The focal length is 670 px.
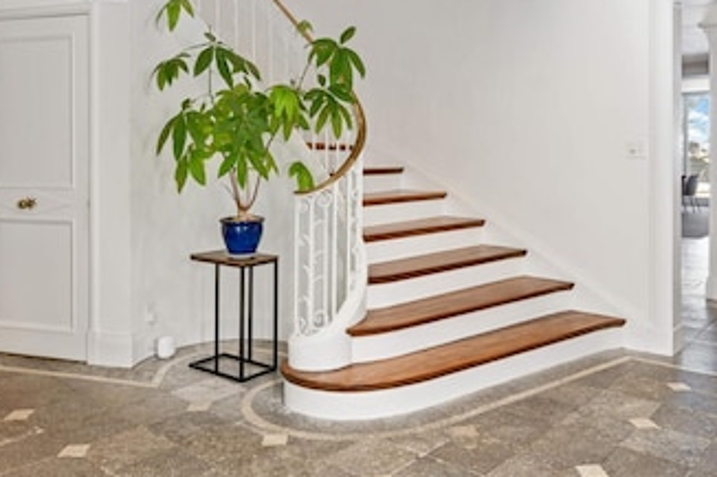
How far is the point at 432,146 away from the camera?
5.39m

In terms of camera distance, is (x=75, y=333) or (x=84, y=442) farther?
(x=75, y=333)

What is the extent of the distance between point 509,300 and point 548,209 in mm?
886

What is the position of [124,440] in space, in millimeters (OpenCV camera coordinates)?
(-1020, 870, 3200)

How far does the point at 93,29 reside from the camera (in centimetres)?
406

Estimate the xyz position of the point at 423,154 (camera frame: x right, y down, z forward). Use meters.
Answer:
(0.55, -0.70, 5.47)

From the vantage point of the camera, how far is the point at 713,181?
567 centimetres

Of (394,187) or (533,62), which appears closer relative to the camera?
(533,62)

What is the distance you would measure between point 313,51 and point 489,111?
67.4 inches

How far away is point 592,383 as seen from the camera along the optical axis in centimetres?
375

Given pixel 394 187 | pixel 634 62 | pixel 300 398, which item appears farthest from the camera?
pixel 394 187

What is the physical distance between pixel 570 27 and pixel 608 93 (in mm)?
543

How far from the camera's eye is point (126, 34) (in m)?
4.04

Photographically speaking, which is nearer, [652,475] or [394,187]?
[652,475]

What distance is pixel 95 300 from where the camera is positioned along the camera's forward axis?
4273 millimetres

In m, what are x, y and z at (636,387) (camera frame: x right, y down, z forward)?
(1.52, 0.80, 3.66)

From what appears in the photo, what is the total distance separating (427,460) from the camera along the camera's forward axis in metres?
2.92

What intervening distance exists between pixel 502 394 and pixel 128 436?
1823mm

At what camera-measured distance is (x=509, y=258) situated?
15.3 ft

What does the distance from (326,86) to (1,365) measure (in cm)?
257

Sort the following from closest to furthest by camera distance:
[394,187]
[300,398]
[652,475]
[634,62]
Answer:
[652,475]
[300,398]
[634,62]
[394,187]

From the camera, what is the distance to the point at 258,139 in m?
3.64

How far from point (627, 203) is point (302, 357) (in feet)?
7.55
